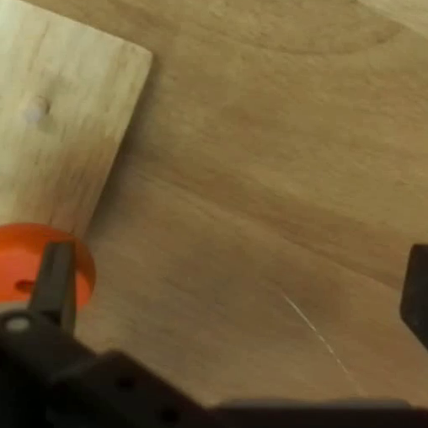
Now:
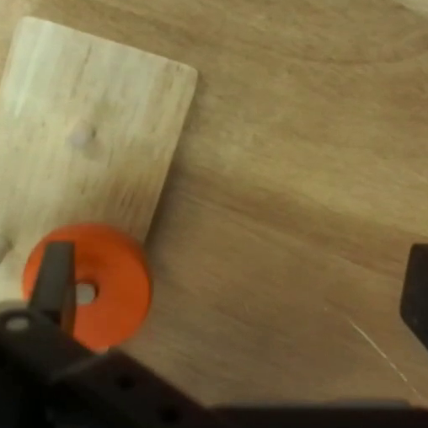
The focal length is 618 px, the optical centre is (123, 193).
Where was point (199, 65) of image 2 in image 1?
[155, 46]
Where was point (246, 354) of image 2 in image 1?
[186, 321]
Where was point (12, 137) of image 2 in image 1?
out of view
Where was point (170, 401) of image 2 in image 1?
on the gripper
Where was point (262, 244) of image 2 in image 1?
[207, 221]
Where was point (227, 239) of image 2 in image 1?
[174, 215]
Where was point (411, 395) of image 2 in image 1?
[336, 366]
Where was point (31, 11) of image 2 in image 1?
out of view
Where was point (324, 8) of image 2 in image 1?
out of view
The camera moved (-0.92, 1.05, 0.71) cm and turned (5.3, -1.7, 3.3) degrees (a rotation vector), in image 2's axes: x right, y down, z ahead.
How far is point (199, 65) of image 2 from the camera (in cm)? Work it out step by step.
Match in image 1: (155, 46)
Lens distortion: small
Without the rotation = (155, 46) rotated by (-5.3, 1.7, -3.3) degrees = (166, 103)
Shift in y = 103 - 65 = 38 px
Pixels from centre = 103 - 193 = -90 px
Depth = (focal length * move down - pixels from centre * move ahead) / shift = (618 * 1.05 - (-90) * 0.71) / 38 = (648.9 - (-63.9)) / 38 = 712.8 / 38 = 18.8 cm
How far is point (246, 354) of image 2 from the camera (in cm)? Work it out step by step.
Match in image 1: (186, 321)
Lens distortion: small
Without the rotation = (186, 321) rotated by (-5.3, 1.7, -3.3) degrees = (215, 378)
Shift in x = 215 - 246 = -31 px
Pixels from centre = 215 - 123 = 92 px
Depth = (focal length * move right - pixels from centre * move ahead) / shift = (618 * (-0.92) - 92 * 0.71) / (-31) = (-568.56 - 65.32) / (-31) = -633.88 / (-31) = 20.4 cm
